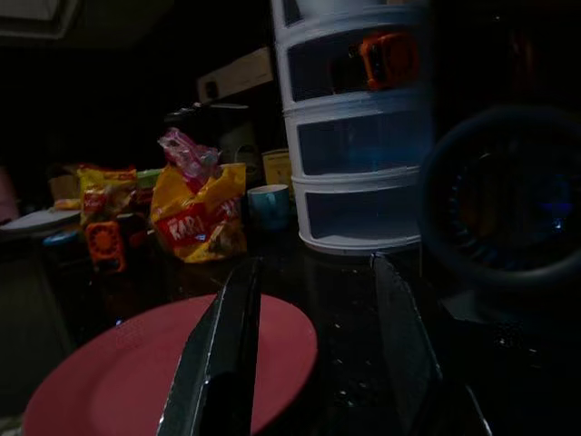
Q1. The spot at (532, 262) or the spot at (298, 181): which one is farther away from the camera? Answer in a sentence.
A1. I'd go with the spot at (298, 181).

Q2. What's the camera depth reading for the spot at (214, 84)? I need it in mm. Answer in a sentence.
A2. Its depth is about 1173 mm.

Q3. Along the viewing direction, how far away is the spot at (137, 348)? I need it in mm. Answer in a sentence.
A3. It's about 324 mm away.

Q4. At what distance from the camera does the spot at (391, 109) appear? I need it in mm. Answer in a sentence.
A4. The depth is 512 mm.

